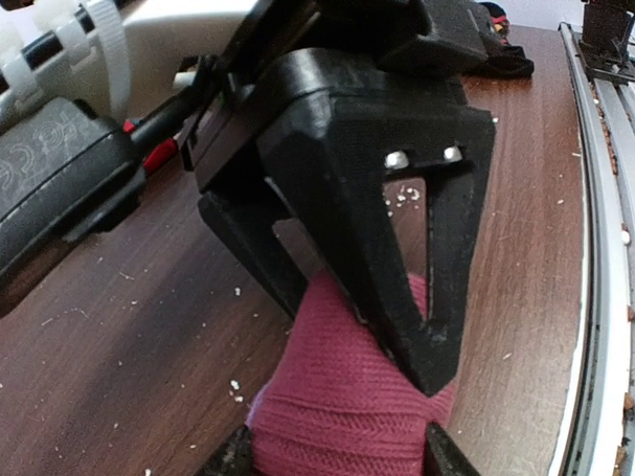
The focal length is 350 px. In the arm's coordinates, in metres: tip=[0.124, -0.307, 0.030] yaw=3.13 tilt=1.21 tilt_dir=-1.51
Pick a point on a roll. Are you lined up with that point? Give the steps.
Roll: at (344, 420)
Going straight down, the gripper lands at: (335, 440)
Offset right in the image: about 0.006 m
Offset up in the image: about -0.001 m
Image right, in the arm's axes = (cos(yaw), sin(yaw)) = (cos(3.13), sin(3.13)) = (-1.000, 0.012)
Image up, in the arm's axes = (-sin(yaw), cos(yaw)) = (-0.012, -1.000)
Move = offset right * image right + offset up * image up = 0.006 * (-1.000, 0.012) + (-0.001) * (-0.012, -1.000) = (-0.006, 0.001) m
Goal = tip + move = (0.124, -0.307) + (-0.006, 0.001) = (0.118, -0.306) m
Distance to move = sqrt((-0.006)^2 + 0.001^2) = 0.006 m
Lined up (within 0.02 m)? 0.006 < 0.02, so yes
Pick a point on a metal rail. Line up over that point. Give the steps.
Metal rail: at (616, 263)
Going straight down, the gripper lands at: (335, 440)
Offset right in the image: about 0.135 m
Offset up in the image: about 0.067 m
Image right, in the arm's axes = (cos(yaw), sin(yaw)) = (cos(3.13), sin(3.13)) = (-1.000, 0.012)
Image up, in the arm's axes = (-sin(yaw), cos(yaw)) = (-0.012, -1.000)
Move = offset right * image right + offset up * image up = 0.135 * (-1.000, 0.012) + 0.067 * (-0.012, -1.000) = (-0.136, -0.065) m
Goal = tip + move = (0.124, -0.307) + (-0.136, -0.065) = (-0.012, -0.372) m
Distance to move = sqrt((-0.136)^2 + (-0.065)^2) = 0.151 m
Lined up already (within 0.02 m)? 0.151 >= 0.02, so no
